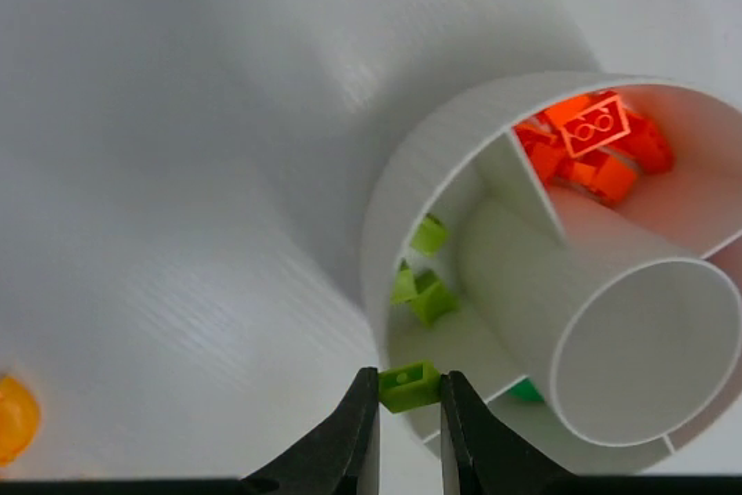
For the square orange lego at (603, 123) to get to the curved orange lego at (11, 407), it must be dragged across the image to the left.
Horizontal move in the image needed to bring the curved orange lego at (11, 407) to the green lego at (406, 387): right.
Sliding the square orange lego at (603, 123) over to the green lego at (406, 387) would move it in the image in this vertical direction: down.
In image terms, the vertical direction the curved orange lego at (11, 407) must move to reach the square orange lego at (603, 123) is up.
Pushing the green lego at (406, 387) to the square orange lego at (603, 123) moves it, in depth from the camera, farther
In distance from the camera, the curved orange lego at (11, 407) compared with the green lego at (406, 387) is farther.
